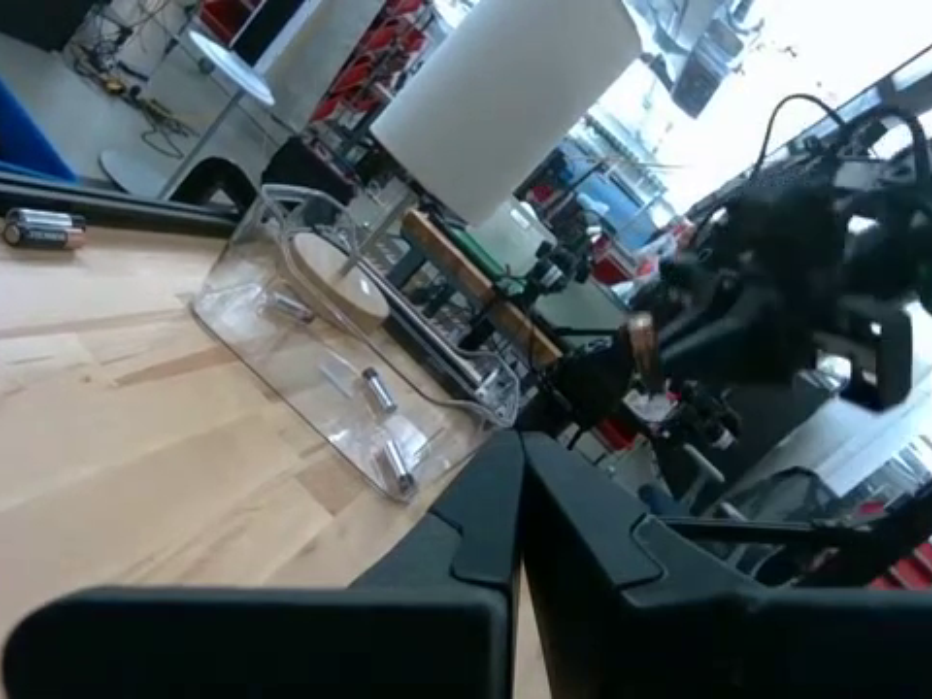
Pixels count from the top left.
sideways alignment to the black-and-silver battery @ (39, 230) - left by 27.5 cm
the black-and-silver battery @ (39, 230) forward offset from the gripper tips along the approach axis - 28.8 cm
